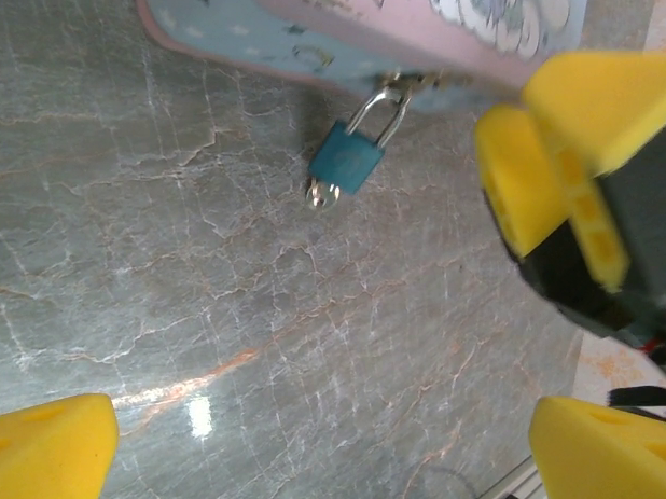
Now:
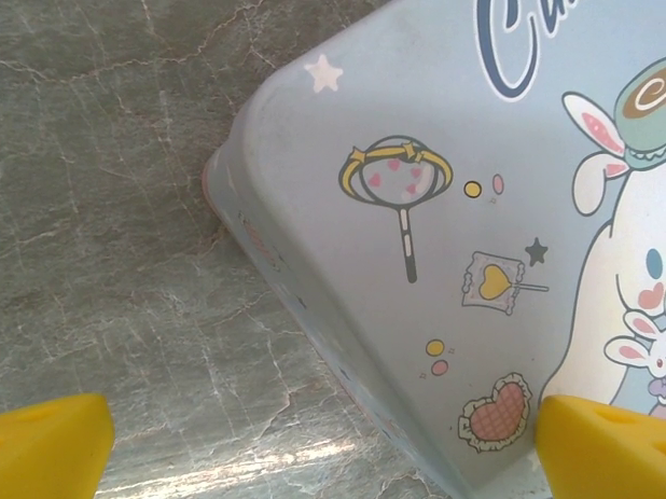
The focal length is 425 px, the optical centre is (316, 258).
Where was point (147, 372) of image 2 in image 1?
[84, 52]
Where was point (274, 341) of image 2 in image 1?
[208, 75]
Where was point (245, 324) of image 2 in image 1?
[185, 47]
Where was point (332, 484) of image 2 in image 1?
[241, 234]
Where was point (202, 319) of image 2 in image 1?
[145, 22]
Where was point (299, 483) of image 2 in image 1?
[213, 223]
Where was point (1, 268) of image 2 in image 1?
out of view
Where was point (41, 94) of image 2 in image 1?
out of view
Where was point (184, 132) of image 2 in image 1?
out of view
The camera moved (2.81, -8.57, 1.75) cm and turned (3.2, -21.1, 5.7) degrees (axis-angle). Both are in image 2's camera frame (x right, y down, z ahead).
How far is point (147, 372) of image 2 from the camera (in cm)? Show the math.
Same point in image 1: (84, 52)
Lens distortion: small
Without the rotation = (84, 52) rotated by (-3.2, 21.1, -5.7) degrees = (248, 116)
Shift in y = 116 - 372 = -256 px
Pixels from centre = 116 - 258 = -142 px
Depth = (focal length × move down - pixels from centre × move ahead) / shift = (425 × (-8.57) - (-142) × 1.75) / (-256) = (-3642.25 - (-248.5)) / (-256) = -3393.75 / (-256) = 13.3 cm
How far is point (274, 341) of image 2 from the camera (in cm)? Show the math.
Same point in image 1: (208, 75)
Lens distortion: small
Without the rotation = (208, 75) rotated by (-3.2, 21.1, -5.7) degrees = (352, 111)
Shift in y = 111 - 341 = -230 px
Pixels from centre = 111 - 258 = -147 px
Depth = (focal length × move down - pixels from centre × move ahead) / shift = (425 × (-8.57) - (-147) × 1.75) / (-230) = (-3642.25 - (-257.25)) / (-230) = -3385 / (-230) = 14.7 cm
